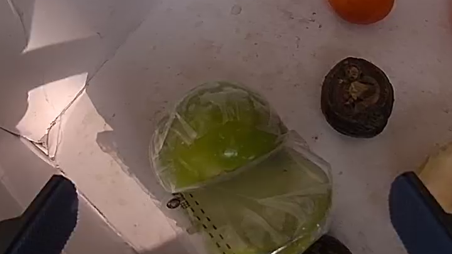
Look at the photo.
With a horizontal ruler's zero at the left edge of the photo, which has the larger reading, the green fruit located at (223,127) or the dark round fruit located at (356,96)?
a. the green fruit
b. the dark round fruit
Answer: b
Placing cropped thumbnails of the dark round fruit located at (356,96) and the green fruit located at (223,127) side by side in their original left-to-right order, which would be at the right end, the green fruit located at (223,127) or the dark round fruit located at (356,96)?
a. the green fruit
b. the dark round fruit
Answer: b
